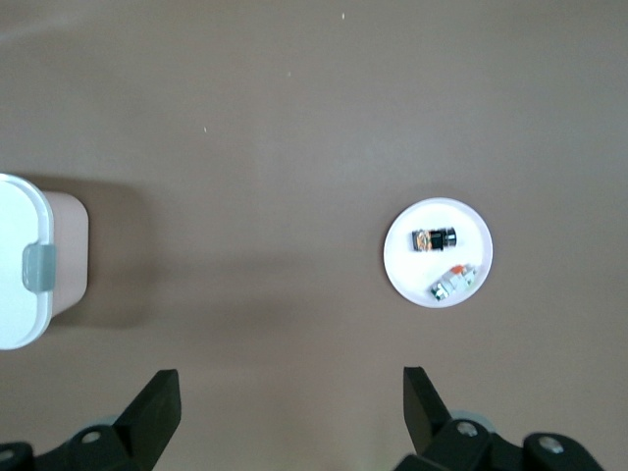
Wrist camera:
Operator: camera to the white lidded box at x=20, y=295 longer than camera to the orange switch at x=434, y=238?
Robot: no
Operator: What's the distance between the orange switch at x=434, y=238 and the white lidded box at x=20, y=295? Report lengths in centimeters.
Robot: approx. 61.2 cm
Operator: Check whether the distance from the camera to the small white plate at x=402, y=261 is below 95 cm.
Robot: yes
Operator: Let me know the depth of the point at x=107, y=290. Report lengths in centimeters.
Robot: approx. 66.1 cm
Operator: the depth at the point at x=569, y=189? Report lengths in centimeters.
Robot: approx. 64.3 cm
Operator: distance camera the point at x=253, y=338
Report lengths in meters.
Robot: approx. 0.669 m
